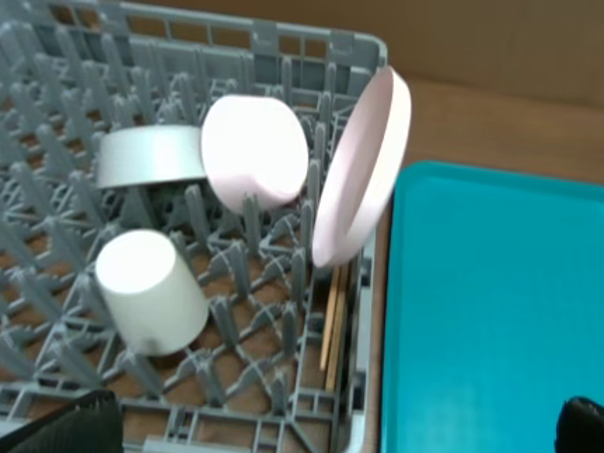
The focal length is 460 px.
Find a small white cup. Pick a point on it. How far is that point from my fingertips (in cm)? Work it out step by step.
Where the fingertips would meet: pixel (337, 415), depth: about 9.5 cm
Small white cup: pixel (154, 299), depth: about 33.0 cm
Ahead = object depth - fingertip depth = 33.0 - 9.5 = 23.5 cm
Right of the fingertips: about -13.5 cm
Down from the fingertips: about -0.1 cm
Straight-line distance = sqrt(ahead^2 + right^2 + down^2) = sqrt(23.5^2 + (-13.5)^2 + (-0.1)^2) = 27.1 cm
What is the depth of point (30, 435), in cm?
7.0
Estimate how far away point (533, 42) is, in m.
0.612
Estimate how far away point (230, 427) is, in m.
0.374
